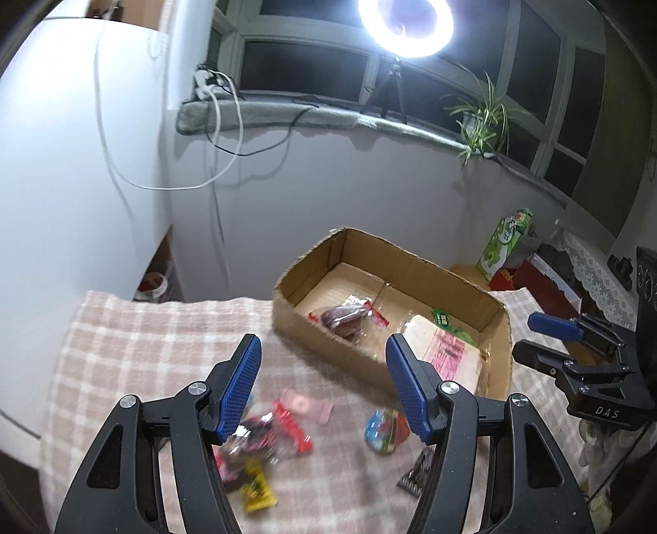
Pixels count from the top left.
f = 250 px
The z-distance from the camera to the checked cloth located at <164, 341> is 0.23 meters.
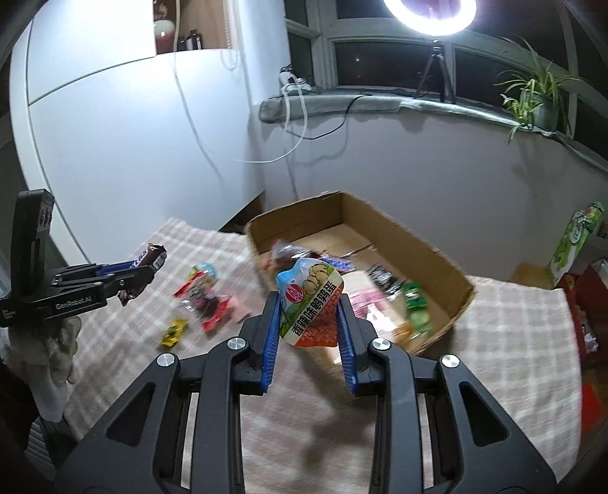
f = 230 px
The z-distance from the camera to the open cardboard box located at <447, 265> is 0.22 meters.
